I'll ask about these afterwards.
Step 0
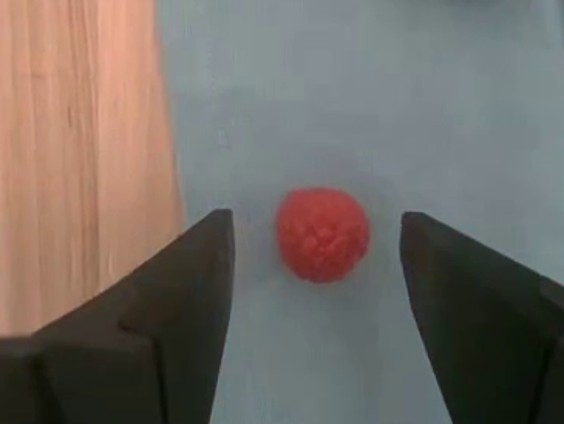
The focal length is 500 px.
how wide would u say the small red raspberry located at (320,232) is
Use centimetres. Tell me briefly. Looks like 2.1 cm.
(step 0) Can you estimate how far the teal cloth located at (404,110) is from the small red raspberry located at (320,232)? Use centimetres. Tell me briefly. Somewhere around 4.3 cm.
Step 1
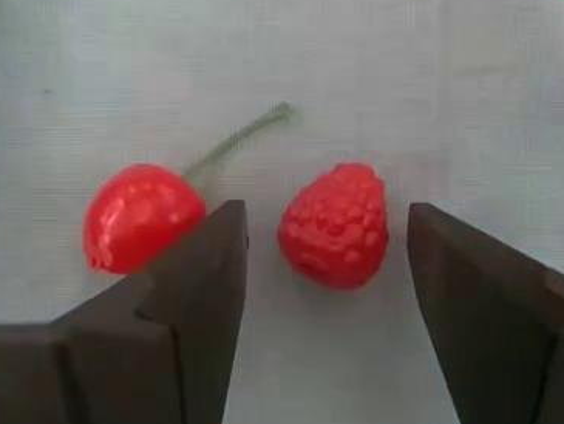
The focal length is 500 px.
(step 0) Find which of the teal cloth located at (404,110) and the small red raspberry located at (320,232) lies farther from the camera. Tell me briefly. The teal cloth, I'd say.
